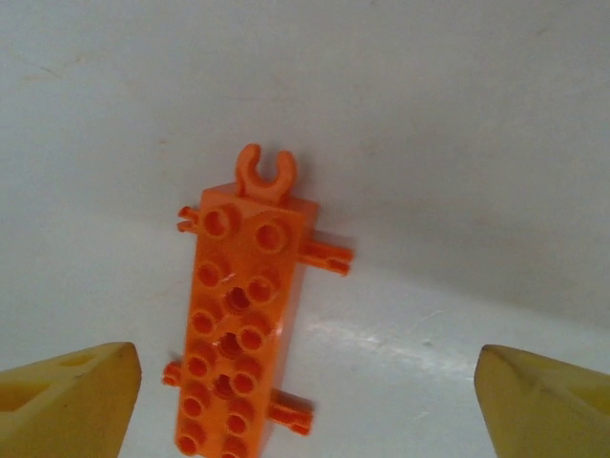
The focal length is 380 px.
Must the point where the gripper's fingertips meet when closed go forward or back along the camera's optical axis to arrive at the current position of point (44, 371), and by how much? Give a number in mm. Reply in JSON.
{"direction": "back", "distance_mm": 19}

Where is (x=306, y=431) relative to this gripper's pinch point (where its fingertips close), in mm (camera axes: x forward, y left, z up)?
(41, 0, -40)

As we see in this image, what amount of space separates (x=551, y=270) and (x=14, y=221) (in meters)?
0.20

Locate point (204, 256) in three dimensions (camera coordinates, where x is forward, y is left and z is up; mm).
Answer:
(114, 30, -8)

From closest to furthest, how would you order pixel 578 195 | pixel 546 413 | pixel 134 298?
pixel 546 413, pixel 578 195, pixel 134 298

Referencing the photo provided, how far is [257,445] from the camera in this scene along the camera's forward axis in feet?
0.41

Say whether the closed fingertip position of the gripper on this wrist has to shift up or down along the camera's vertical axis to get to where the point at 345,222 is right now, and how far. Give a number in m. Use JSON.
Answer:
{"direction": "up", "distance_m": 0.036}

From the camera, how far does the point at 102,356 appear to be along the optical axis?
0.268 feet

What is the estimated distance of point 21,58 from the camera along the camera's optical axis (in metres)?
0.14

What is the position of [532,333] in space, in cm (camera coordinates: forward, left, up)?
(11.3, -7.0, -3.2)

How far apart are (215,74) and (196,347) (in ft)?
0.29

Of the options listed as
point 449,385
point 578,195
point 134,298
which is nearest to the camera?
point 578,195

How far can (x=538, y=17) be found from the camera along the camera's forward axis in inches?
3.76

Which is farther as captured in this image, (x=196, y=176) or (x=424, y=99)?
(x=196, y=176)

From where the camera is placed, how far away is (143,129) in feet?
0.43

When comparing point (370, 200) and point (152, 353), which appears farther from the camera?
point (152, 353)

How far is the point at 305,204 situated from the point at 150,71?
0.07 metres

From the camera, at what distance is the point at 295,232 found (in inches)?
4.13

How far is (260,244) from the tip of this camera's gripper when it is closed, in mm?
34

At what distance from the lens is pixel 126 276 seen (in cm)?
14.6

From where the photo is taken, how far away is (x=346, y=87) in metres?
0.11

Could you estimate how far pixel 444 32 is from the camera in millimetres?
101

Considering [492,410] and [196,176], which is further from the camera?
[196,176]

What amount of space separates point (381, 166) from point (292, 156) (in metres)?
0.03

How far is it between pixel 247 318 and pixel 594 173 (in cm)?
10.6

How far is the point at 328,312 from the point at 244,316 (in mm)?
30

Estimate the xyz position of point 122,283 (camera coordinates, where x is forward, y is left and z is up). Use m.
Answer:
(0.148, 0.072, -0.022)
